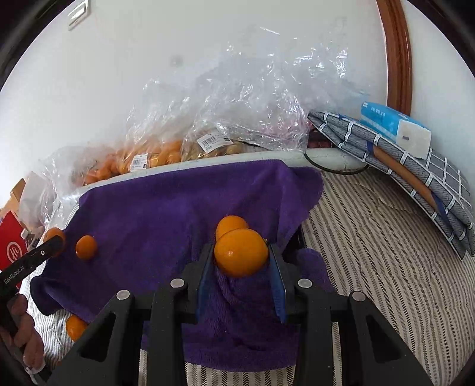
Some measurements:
is the smoother orange at x=241, y=252 over 6.7 centimetres wide
No
What's the depth to the kumquat at x=86, y=247 in cm? Just the number.
16.5
